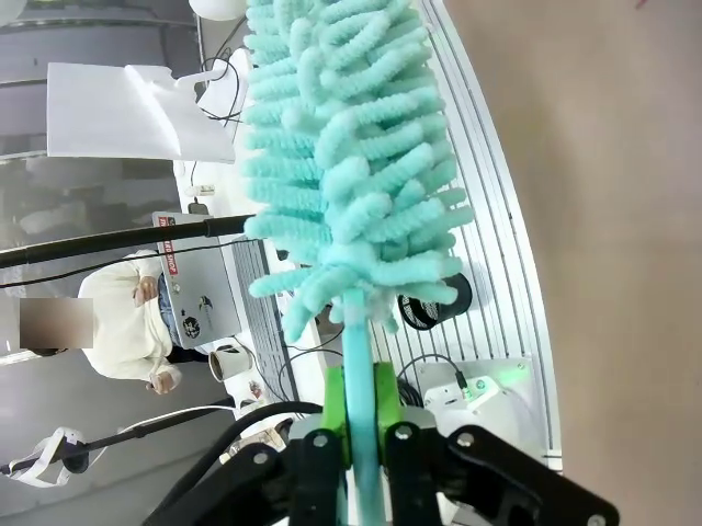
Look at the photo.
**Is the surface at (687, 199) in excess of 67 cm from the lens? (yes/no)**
no

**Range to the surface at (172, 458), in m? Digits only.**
1.745

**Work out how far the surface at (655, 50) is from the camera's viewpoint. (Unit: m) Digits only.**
0.263

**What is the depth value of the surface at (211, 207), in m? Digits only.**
1.106

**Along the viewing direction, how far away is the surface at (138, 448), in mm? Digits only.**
1678

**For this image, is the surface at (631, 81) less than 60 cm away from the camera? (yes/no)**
yes

